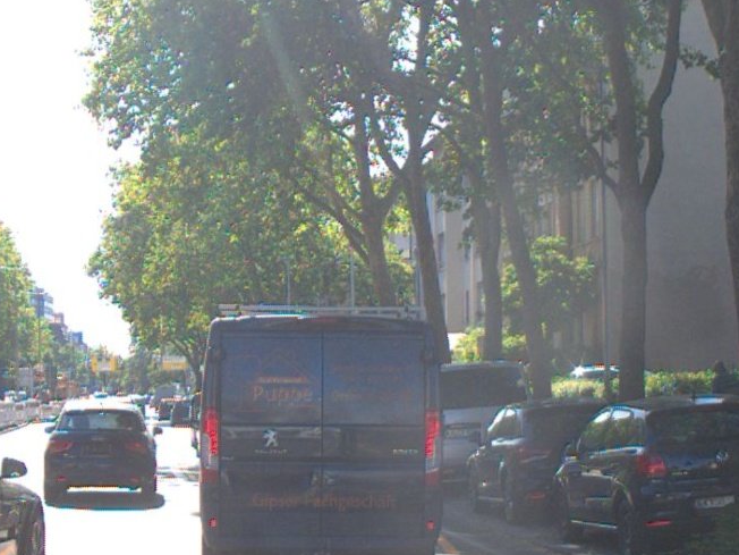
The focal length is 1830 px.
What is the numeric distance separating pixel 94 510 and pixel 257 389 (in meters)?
10.9

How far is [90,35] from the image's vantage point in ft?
167

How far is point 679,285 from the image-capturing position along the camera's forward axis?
62.7 m

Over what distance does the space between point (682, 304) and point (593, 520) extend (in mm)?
44591

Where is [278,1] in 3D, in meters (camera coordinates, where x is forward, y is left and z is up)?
(31.47, 1.58, 4.46)

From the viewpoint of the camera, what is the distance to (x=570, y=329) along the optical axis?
67.2 m

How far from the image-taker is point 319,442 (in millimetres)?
14630

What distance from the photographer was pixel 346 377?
14.7 m

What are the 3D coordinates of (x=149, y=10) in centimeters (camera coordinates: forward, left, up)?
(4861, 585, 669)

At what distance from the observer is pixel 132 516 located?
23.7m

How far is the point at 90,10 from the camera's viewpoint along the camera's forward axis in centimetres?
5069

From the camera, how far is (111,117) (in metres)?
51.4

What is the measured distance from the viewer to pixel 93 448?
87.1ft

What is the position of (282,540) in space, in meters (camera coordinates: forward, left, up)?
(14.54, 0.69, -2.01)

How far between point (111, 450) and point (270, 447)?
40.5 ft
